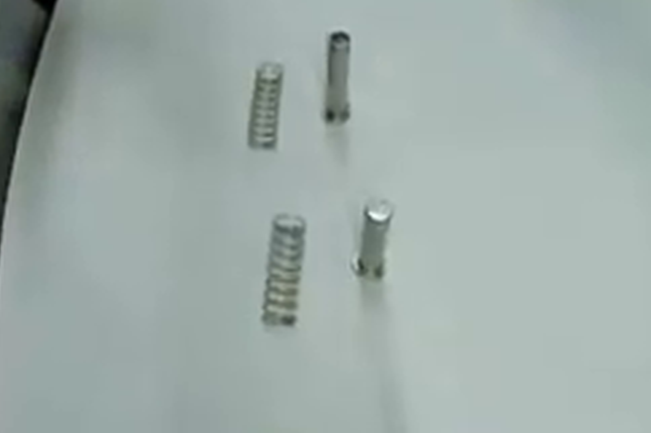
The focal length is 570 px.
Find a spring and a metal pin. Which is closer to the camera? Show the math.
Spring: pixel (283, 264), depth ≈ 27.0 cm
Metal pin: pixel (375, 229), depth ≈ 23.0 cm
Depths: 23.0 < 27.0
Closer: metal pin
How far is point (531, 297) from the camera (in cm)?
27.6
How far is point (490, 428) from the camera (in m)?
0.247
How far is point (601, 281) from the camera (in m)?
0.284
